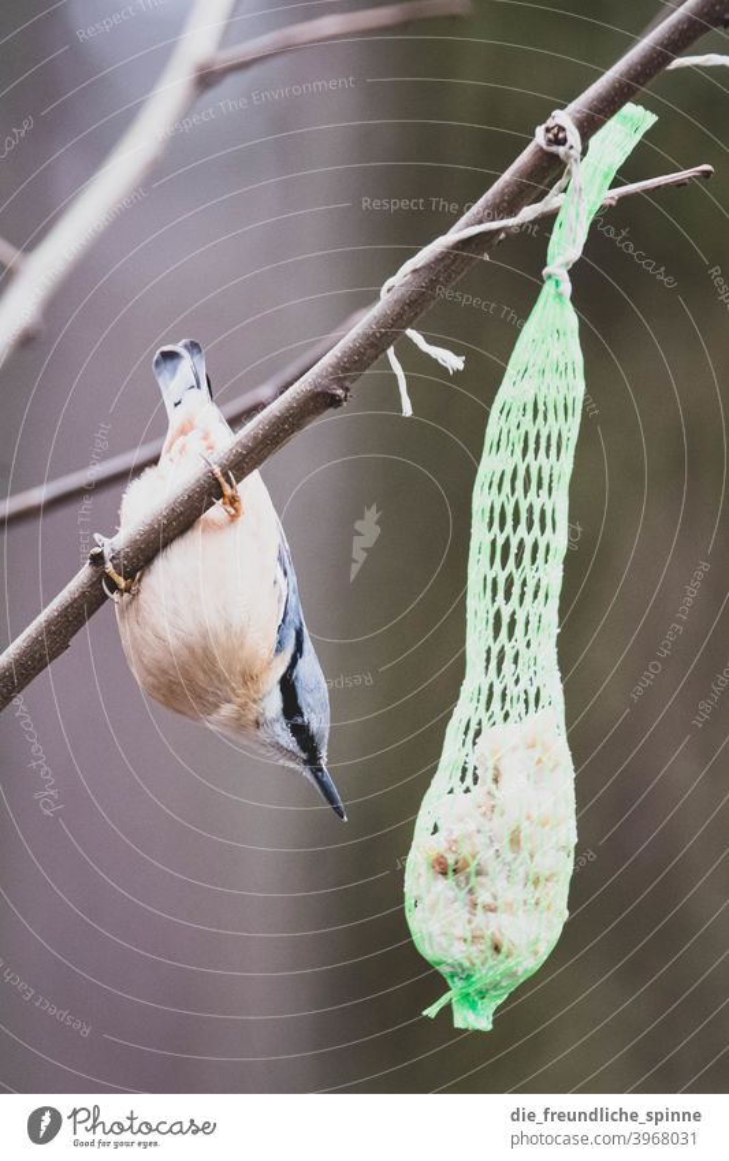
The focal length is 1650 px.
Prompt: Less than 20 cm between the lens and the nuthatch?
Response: no

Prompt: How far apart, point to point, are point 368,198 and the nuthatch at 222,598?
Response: 13.9 cm

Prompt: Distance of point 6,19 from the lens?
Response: 49.8 cm

